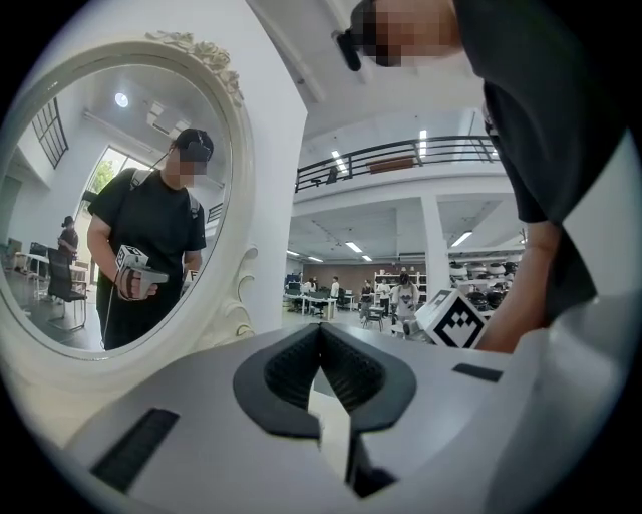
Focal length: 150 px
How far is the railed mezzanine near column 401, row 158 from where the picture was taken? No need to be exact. I'd estimate 247 centimeters.
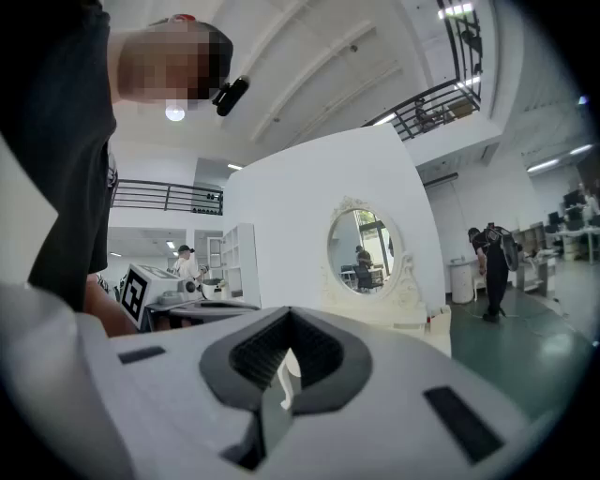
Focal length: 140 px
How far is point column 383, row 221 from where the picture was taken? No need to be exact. I'd estimate 76 centimeters.
